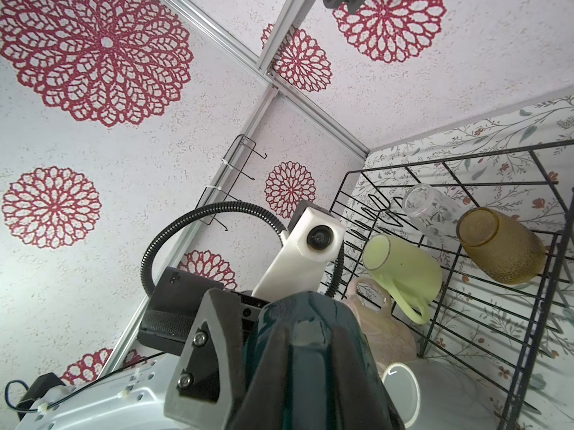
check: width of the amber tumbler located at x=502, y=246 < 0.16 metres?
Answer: yes
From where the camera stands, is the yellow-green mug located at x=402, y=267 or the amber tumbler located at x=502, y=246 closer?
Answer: the amber tumbler
